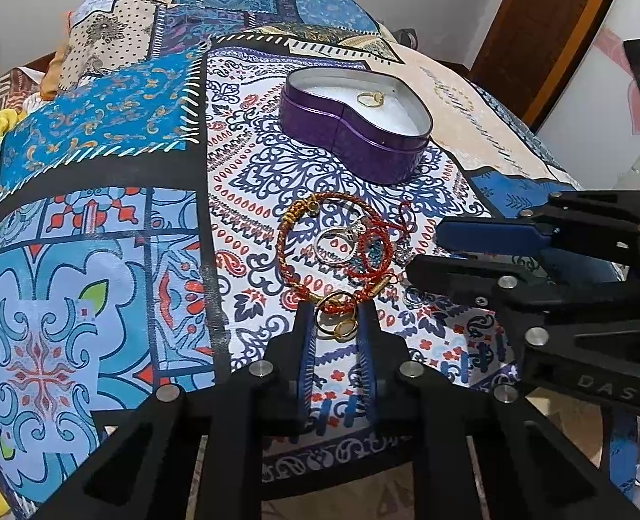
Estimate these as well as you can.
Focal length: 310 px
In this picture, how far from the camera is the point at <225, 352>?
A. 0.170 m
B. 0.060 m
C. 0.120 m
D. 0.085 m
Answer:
C
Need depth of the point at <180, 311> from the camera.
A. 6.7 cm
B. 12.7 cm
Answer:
B
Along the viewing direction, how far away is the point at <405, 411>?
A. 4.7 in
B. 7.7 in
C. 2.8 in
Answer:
C
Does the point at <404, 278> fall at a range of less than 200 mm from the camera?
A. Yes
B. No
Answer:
A
